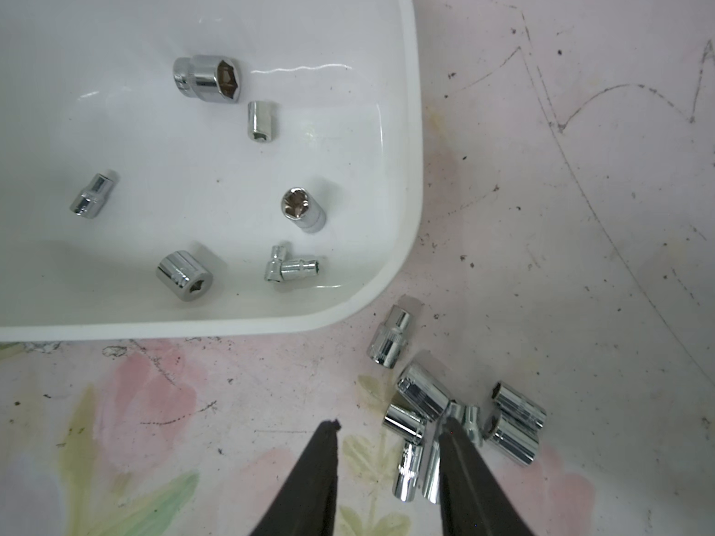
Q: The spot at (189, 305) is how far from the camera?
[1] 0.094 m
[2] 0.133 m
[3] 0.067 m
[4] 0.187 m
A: [4]
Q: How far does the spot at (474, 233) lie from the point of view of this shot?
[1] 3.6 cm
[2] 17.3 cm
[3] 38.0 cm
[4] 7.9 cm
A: [2]
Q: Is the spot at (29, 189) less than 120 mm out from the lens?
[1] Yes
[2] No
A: [2]
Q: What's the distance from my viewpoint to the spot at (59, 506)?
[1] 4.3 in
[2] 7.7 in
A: [2]
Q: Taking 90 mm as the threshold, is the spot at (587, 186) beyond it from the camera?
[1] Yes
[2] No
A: [1]
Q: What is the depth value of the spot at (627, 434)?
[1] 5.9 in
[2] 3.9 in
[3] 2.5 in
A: [1]
